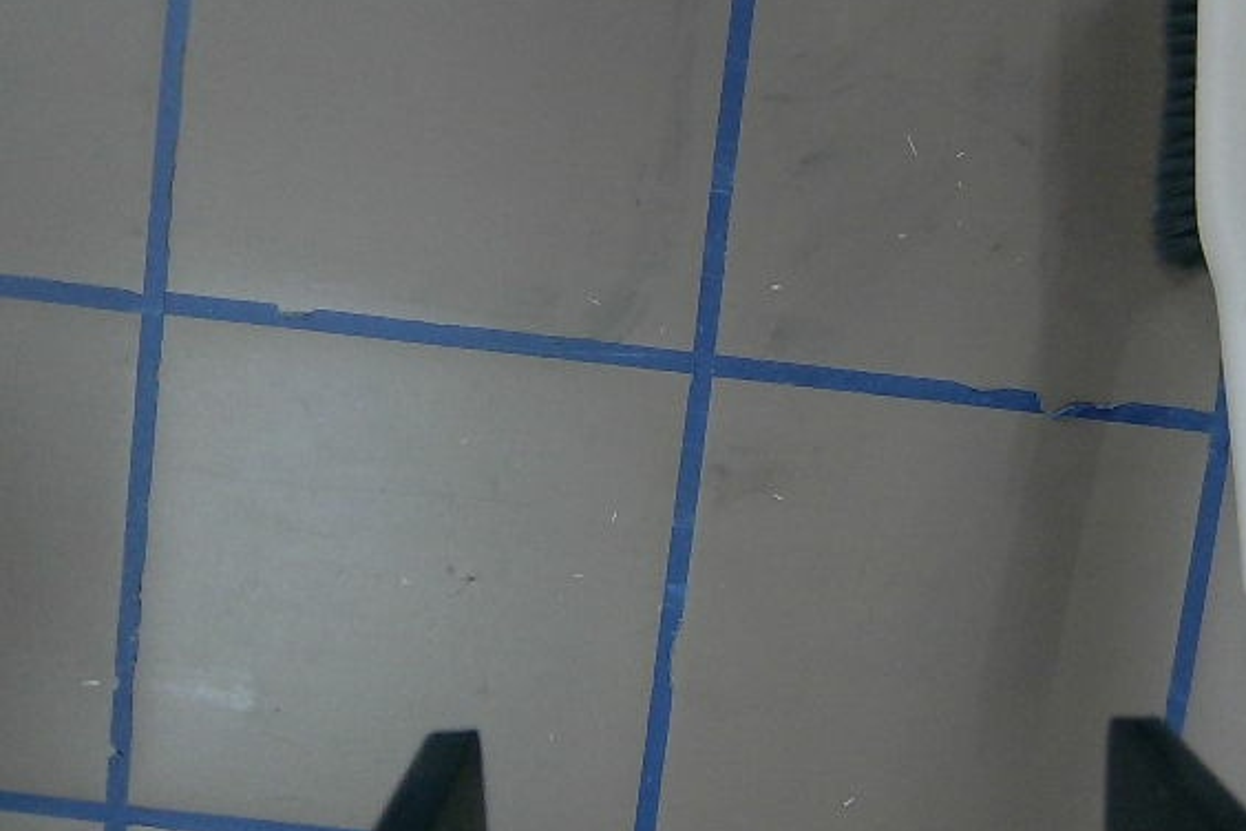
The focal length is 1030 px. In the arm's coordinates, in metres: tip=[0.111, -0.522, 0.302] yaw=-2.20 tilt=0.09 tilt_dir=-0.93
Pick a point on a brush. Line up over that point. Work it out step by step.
Brush: pixel (1244, 177)
Spot straight below the gripper: (727, 493)
Error right in the picture ≈ 0.204 m
Error up in the picture ≈ 0.127 m
Picture right, in the arm's axes = (cos(yaw), sin(yaw)) = (cos(-2.20), sin(-2.20)) = (-0.589, -0.808)
Picture up, in the arm's axes = (-sin(yaw), cos(yaw)) = (0.808, -0.589)
Move = error right · picture right + error up · picture up = 0.204 · (-0.589, -0.808) + 0.127 · (0.808, -0.589) = (-0.018, -0.240) m
Target = tip + move = (0.111, -0.522) + (-0.018, -0.240) = (0.093, -0.762) m
Distance to move = √((-0.018)² + (-0.240)²) = 0.241 m
Lined up before moving (within 0.02 m)? 0.241 ≥ 0.02, so no
